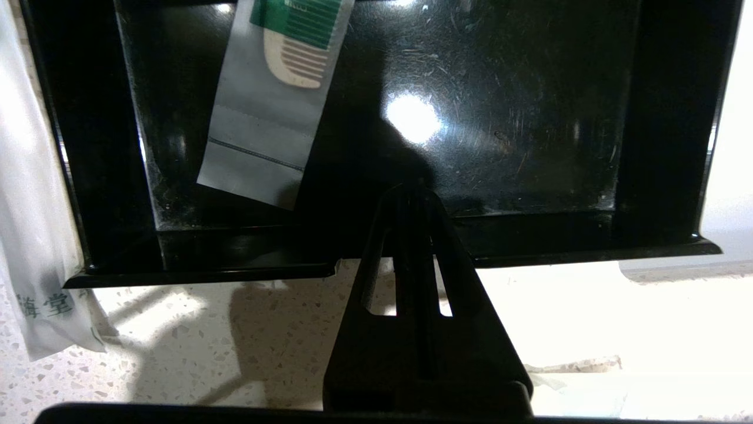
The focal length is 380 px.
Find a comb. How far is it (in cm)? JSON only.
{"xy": [273, 99], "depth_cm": 15.6}
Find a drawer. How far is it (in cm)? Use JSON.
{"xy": [529, 147], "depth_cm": 16.7}
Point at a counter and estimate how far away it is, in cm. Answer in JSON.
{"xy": [177, 341], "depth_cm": 18.4}
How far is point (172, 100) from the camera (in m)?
0.15
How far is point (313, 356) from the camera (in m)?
0.19
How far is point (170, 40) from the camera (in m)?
0.15
